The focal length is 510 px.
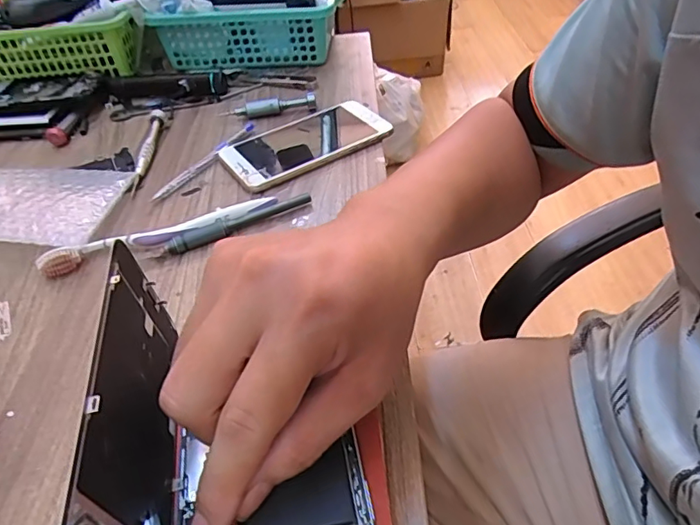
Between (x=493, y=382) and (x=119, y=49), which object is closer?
(x=493, y=382)

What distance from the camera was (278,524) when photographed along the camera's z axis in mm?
201

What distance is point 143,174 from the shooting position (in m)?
0.474

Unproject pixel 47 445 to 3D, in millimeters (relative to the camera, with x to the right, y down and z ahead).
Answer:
(-169, 102, 285)

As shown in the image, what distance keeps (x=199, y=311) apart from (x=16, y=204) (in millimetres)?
316

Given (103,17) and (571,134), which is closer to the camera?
(571,134)

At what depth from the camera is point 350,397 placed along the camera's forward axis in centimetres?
20.4

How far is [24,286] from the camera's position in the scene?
15.08 inches

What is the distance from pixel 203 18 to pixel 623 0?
17.85 inches

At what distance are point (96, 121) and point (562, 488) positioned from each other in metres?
0.579

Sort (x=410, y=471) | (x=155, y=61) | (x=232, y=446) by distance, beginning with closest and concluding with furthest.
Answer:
1. (x=232, y=446)
2. (x=410, y=471)
3. (x=155, y=61)

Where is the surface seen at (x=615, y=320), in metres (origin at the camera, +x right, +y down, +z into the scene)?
(0.252, 0.055, 0.484)

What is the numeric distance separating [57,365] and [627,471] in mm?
387

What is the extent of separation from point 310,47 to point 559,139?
1.145 feet

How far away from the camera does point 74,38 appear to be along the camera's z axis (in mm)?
592

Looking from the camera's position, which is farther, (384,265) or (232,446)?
(384,265)

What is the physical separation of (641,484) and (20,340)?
426 mm

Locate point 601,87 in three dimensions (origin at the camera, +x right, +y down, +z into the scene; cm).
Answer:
(15.3, -10.7, 31.5)

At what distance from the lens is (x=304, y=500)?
20.8cm

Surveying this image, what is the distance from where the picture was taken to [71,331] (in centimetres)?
34.6

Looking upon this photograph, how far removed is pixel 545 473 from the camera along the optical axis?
41.3cm

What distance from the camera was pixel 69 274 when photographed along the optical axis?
388 mm

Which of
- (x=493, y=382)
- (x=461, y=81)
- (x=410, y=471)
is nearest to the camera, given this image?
(x=410, y=471)
